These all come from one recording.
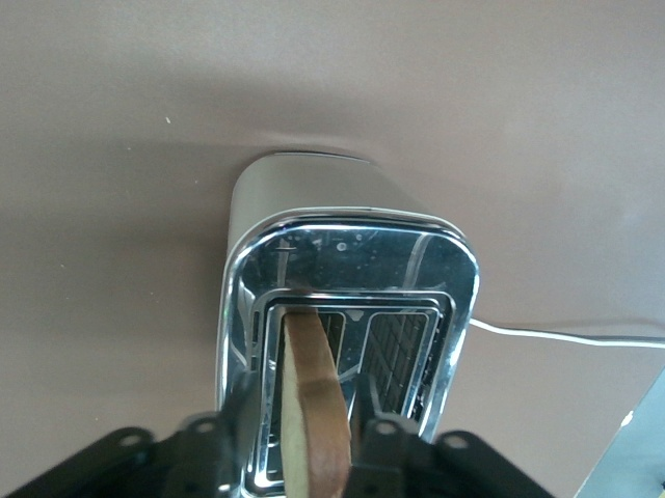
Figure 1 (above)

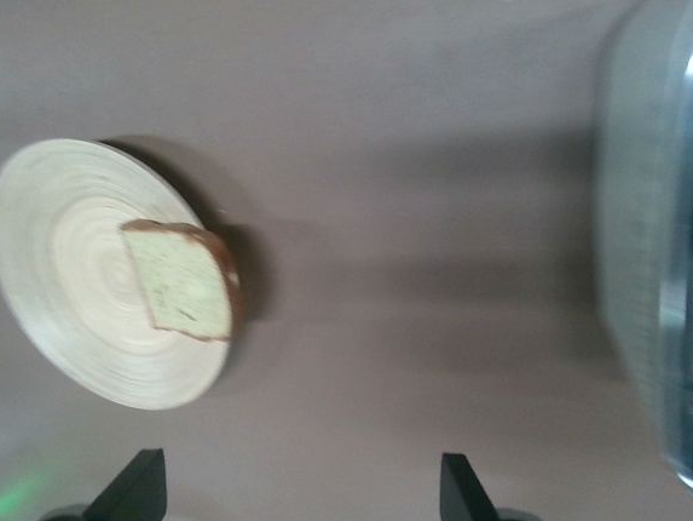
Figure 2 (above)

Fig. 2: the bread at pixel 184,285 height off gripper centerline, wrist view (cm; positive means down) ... -3.5
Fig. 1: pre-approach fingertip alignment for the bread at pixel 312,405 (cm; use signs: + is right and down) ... 0.1, 1.0
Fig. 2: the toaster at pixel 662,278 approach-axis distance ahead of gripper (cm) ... 3.7
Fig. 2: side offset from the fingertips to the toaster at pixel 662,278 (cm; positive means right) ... 14.7
